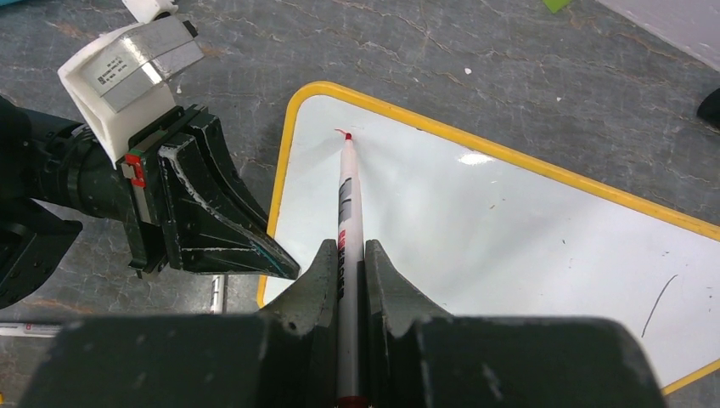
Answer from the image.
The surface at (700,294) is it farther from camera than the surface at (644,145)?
no

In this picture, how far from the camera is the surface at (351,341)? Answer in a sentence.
Looking through the camera, the surface at (351,341) is about 9.2 centimetres away.

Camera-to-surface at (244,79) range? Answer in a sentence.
The range from the camera to the surface at (244,79) is 36.0 centimetres.

